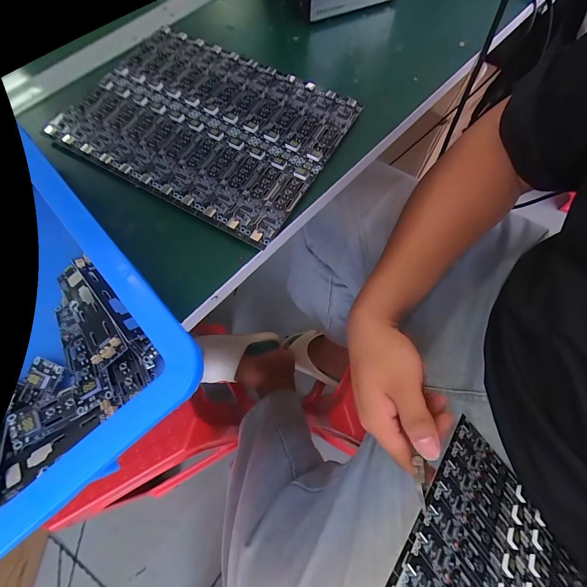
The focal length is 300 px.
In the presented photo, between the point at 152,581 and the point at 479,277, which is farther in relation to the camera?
the point at 152,581

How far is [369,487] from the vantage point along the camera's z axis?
34.2 centimetres

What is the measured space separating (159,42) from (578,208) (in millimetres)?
441

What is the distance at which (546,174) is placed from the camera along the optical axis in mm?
267

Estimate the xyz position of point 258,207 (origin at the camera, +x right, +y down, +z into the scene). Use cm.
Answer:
(-3.0, -7.4, 25.7)

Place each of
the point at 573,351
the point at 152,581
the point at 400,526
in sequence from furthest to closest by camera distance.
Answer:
the point at 152,581
the point at 400,526
the point at 573,351

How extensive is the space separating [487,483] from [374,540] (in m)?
0.136

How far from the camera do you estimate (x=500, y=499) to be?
270 mm

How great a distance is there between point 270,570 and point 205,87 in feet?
1.728

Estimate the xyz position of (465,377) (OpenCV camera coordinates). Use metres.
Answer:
(0.194, 0.095, 0.337)

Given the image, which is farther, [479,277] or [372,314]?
[479,277]

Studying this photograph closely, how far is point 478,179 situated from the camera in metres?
0.301

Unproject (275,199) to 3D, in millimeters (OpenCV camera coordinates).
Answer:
(-16, -83, 261)

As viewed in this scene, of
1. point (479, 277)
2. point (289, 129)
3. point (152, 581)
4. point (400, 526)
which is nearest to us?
point (289, 129)

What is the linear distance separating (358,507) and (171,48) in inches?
21.79

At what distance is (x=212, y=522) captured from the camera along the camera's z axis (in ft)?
2.772

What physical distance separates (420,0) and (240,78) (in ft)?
0.914

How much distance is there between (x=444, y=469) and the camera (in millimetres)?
259

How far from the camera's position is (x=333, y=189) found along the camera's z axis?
0.277 metres

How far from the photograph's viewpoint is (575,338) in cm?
21.8

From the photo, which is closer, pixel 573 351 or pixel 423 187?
pixel 573 351

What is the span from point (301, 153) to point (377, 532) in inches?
15.73

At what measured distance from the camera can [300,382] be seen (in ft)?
3.116
